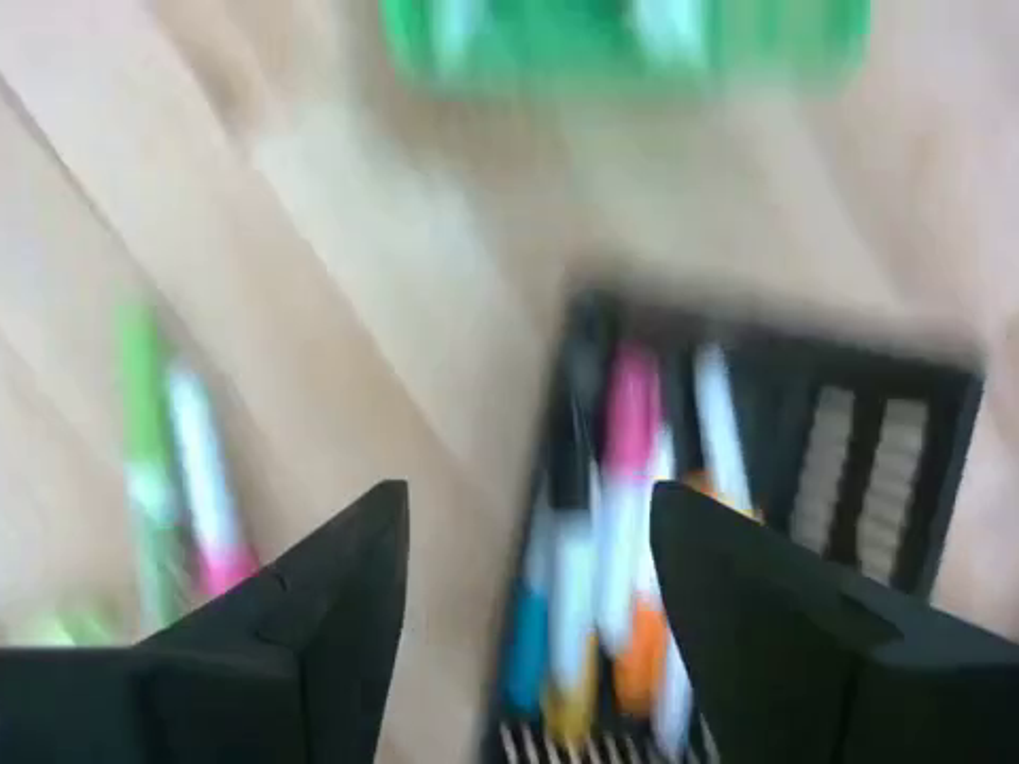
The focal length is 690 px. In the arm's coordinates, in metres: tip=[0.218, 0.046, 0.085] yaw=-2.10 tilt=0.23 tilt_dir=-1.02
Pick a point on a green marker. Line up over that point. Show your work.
Green marker: pixel (145, 353)
Going straight down, the gripper lands at: (466, 391)
Offset right in the image ≈ -0.092 m
Offset up in the image ≈ 0.013 m
Image right, in the arm's axes = (cos(yaw), sin(yaw)) = (cos(-2.10), sin(-2.10)) = (-0.505, -0.863)
Image up, in the arm's axes = (-sin(yaw), cos(yaw)) = (0.863, -0.505)
Move = offset right × image right + offset up × image up = -0.092 × (-0.505, -0.863) + 0.013 × (0.863, -0.505) = (0.058, 0.073) m
Goal = tip + move = (0.218, 0.046) + (0.058, 0.073) = (0.276, 0.119) m
Distance to move = √(0.058² + 0.073²) = 0.093 m
Lined up before the move (within 0.02 m)? 0.093 ≥ 0.02, so no
